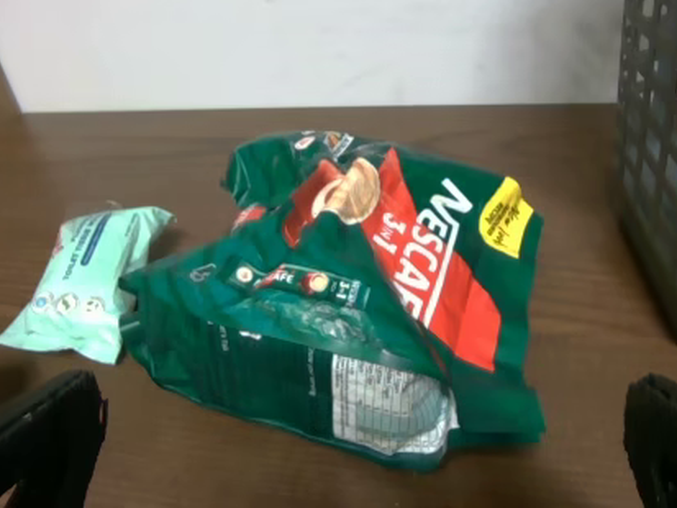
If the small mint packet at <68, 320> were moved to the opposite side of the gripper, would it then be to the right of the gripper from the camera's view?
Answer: yes
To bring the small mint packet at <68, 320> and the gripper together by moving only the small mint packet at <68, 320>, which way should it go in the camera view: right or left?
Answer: right
